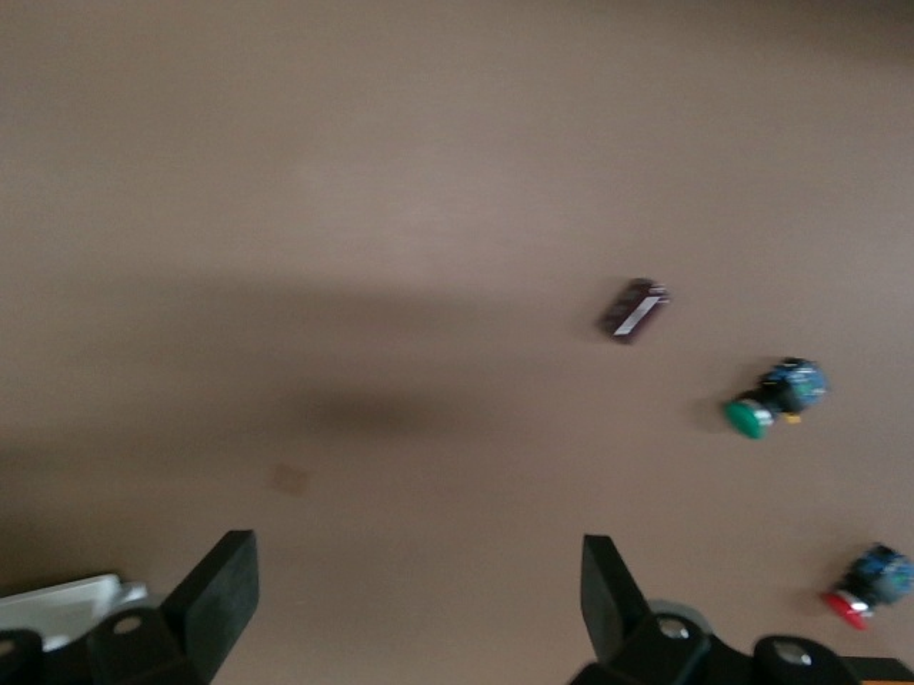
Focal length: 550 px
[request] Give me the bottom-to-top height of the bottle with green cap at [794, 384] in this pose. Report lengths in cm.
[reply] approx. 2.8cm
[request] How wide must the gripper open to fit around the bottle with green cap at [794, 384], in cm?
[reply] approx. 4.7cm
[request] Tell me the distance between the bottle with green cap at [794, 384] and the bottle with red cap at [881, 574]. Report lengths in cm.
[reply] approx. 21.4cm
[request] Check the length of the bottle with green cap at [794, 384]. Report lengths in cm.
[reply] approx. 8.6cm
